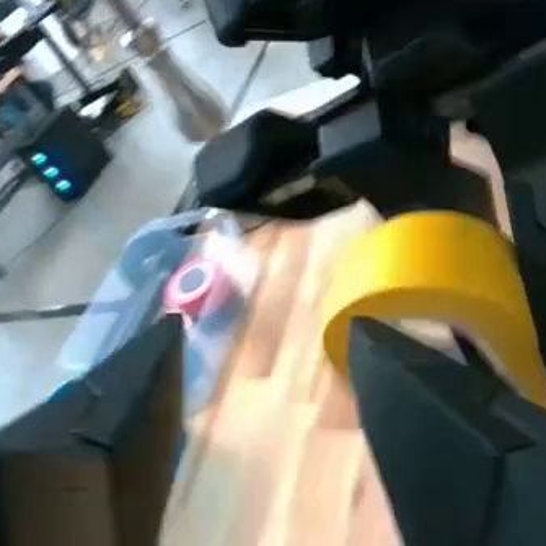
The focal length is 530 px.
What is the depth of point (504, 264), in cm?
12.2
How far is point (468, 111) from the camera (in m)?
0.146
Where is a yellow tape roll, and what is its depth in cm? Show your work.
Position in the image: (426, 269)
Opposite edges: (331, 283), (528, 312)
Apparent size = √((528 − 331)² + (312 − 283)²) = 199 px
Actual size ≈ 4.5 cm
Distance from the camera = focal length × actual size / apparent size = 530 × 4.5 / 199 = 12.0 cm
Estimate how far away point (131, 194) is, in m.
3.363
